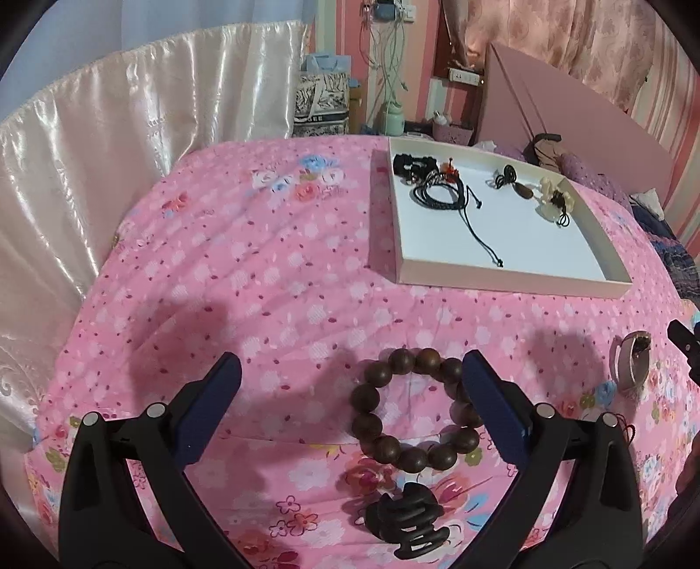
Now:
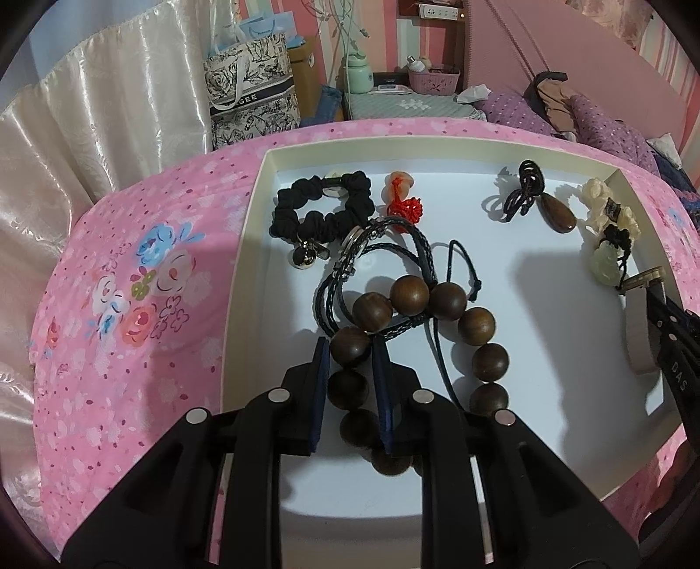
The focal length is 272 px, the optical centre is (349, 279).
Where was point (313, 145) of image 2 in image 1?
[411, 140]
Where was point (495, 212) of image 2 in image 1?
[491, 185]
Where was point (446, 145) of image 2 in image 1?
[469, 153]
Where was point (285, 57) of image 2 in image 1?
[347, 93]
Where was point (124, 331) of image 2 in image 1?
[296, 192]
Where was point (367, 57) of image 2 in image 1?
[402, 107]
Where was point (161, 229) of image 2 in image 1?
[317, 157]
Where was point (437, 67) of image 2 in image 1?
[456, 123]
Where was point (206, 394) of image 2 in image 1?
[361, 221]
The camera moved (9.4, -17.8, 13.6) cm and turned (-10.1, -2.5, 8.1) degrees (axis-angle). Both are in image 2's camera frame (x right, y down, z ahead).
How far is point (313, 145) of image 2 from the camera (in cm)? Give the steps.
Match in image 1: (411, 140)
Lens distortion: too large to triangulate
Depth ≈ 16.7 cm
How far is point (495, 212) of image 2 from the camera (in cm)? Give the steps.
Match in image 1: (491, 185)
Lens distortion: too large to triangulate
Depth ≈ 16.8 cm
